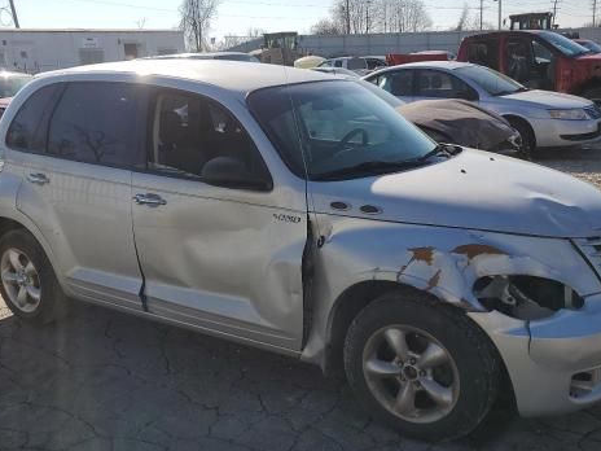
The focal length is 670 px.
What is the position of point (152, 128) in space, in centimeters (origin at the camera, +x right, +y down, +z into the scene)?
(-87, -56, 395)

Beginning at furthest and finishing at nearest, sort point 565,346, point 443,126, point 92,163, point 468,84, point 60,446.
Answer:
point 468,84, point 443,126, point 92,163, point 60,446, point 565,346

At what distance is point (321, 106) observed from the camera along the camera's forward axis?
3.99m

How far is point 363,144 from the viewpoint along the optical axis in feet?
12.7

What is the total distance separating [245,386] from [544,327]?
1.79m

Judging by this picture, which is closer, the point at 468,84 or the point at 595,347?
the point at 595,347

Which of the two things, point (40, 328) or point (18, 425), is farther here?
point (40, 328)

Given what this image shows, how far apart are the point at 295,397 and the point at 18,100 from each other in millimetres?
2848

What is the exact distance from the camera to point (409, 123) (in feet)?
14.3

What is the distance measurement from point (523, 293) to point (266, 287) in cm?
126

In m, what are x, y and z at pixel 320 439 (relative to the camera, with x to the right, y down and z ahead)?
(0.10, 1.06, 3.30)

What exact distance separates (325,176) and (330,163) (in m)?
0.15

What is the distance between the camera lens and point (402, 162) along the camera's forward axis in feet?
12.3

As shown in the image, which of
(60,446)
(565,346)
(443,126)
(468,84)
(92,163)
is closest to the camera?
(565,346)

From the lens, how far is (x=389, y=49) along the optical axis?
5155 centimetres

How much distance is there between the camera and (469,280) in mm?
2907

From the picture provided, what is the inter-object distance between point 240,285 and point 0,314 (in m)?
2.62

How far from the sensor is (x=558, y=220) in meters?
2.98

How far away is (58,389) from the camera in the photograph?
156 inches

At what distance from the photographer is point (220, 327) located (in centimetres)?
370

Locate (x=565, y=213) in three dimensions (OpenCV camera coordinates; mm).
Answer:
(1202, -55, 3045)

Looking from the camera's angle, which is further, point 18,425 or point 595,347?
point 18,425

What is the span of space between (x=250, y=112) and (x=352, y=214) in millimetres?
854
